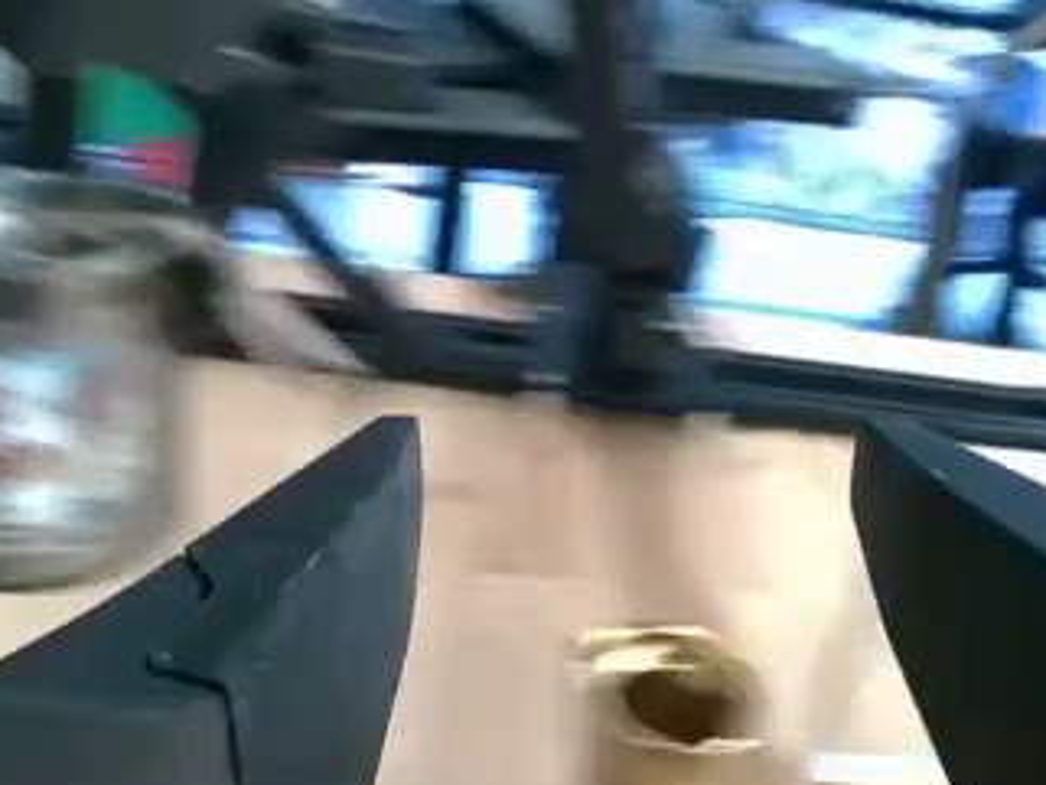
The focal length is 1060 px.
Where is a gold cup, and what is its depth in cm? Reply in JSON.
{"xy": [672, 692], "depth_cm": 20.4}
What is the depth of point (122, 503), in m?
0.281
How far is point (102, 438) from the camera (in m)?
0.271
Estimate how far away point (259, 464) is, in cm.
57.3
